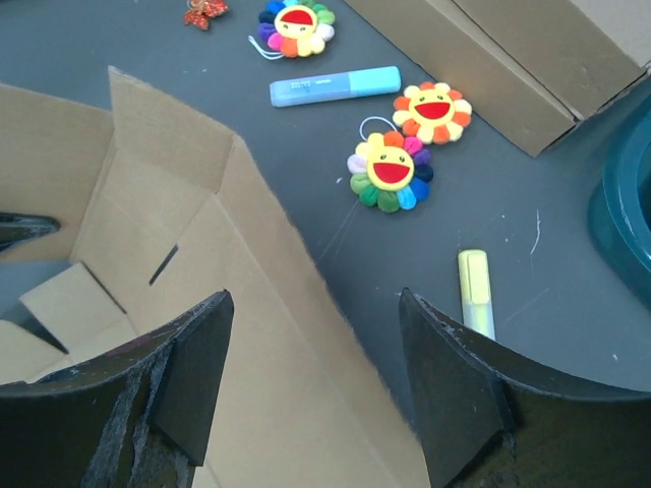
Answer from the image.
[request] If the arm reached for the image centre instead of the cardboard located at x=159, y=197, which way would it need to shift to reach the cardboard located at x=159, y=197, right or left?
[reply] left
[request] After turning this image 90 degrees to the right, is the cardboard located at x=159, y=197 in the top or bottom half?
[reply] top
